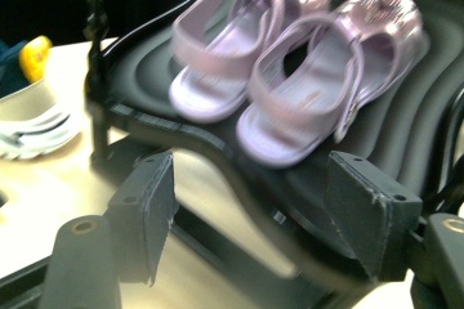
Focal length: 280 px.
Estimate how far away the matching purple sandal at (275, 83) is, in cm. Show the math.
Physical span ≈ 16.5 cm
Opposite edges: (173, 83), (393, 83)
Span in pixels = 393 − 173 = 220 px
Depth = focal length × physical span ÷ span in pixels = 280 × 16.5 ÷ 220 = 21.0 cm
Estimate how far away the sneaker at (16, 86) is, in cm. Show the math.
Physical span ≈ 10.6 cm
Opposite edges: (16, 45), (16, 157)
Span in pixels = 157 − 45 = 112 px
Depth = focal length × physical span ÷ span in pixels = 280 × 10.6 ÷ 112 = 26.5 cm
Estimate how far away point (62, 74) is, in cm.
42.1
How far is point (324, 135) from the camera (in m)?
0.17
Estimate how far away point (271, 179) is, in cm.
17.1
